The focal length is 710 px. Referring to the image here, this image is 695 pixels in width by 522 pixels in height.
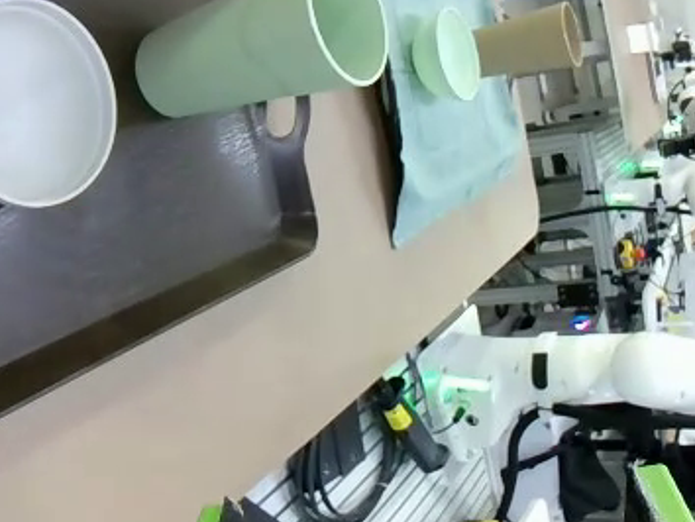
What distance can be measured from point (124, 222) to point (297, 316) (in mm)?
261

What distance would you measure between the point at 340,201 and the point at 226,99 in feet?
1.095

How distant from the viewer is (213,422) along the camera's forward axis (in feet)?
1.945

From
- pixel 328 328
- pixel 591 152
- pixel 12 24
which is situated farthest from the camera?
pixel 591 152

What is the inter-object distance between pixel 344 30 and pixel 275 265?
0.225 meters

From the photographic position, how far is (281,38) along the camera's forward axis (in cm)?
41.5

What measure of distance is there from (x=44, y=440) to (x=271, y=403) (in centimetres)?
27.2

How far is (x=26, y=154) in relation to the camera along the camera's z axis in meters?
0.388

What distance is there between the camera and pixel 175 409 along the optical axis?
1.815ft

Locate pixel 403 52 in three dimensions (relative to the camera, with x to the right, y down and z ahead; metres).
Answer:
(0.069, -0.264, 0.872)

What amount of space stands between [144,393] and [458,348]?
0.717 m

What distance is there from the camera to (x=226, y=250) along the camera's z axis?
0.609 m

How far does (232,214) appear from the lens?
0.623m

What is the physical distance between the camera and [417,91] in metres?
0.894

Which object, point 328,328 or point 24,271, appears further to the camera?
point 328,328

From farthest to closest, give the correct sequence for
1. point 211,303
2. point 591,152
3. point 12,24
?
1. point 591,152
2. point 211,303
3. point 12,24

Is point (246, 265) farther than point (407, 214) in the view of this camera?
No

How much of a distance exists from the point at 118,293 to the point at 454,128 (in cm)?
61.8

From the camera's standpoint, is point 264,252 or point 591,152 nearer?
point 264,252

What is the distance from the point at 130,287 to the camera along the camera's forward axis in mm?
503

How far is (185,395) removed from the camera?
566mm

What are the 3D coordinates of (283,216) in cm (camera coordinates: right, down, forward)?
(-6.1, -4.2, 67.2)

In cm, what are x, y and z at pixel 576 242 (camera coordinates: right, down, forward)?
(89.9, -7.1, 270.8)
